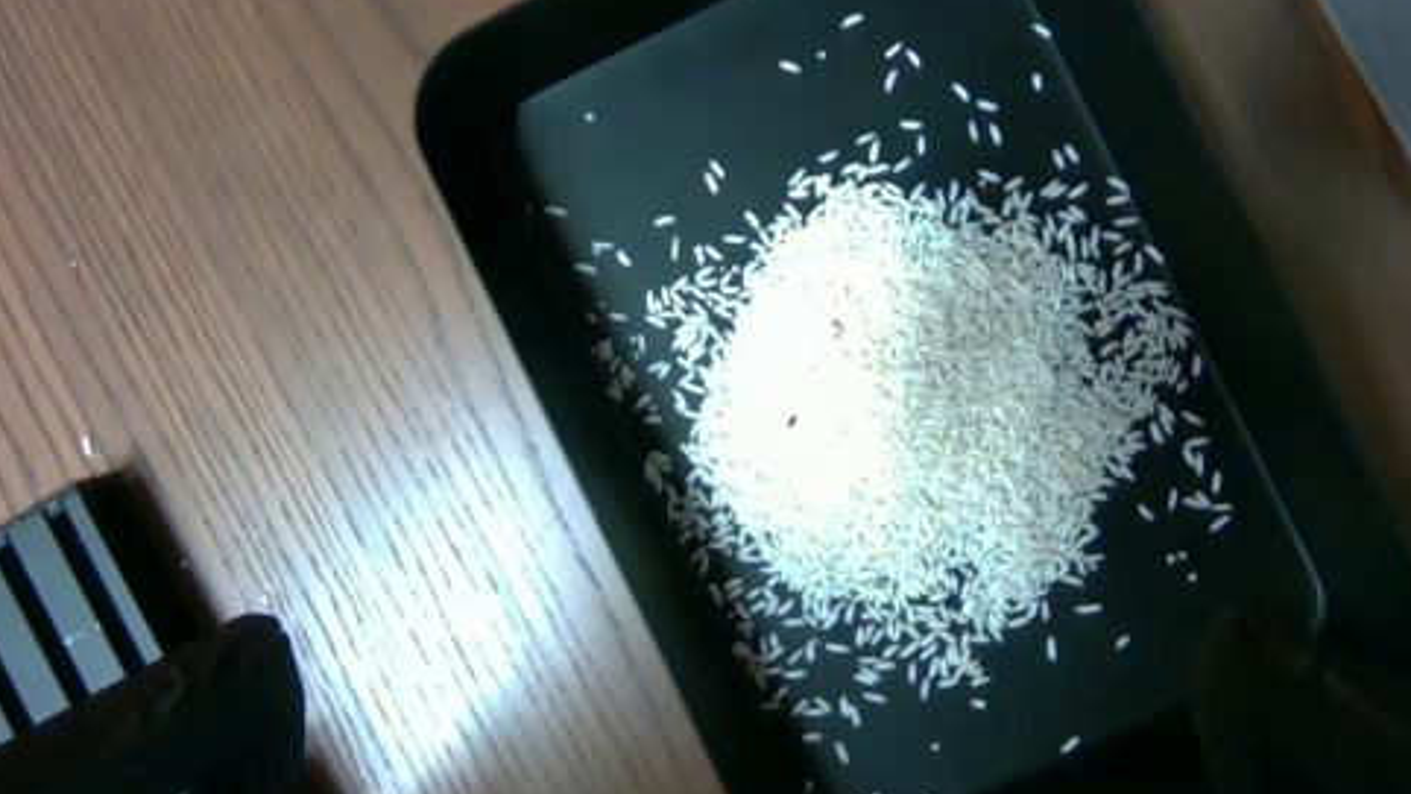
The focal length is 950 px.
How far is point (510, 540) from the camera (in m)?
0.292
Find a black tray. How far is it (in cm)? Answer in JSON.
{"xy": [578, 124], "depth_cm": 28.8}
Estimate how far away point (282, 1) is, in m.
0.297
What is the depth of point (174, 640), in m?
0.288
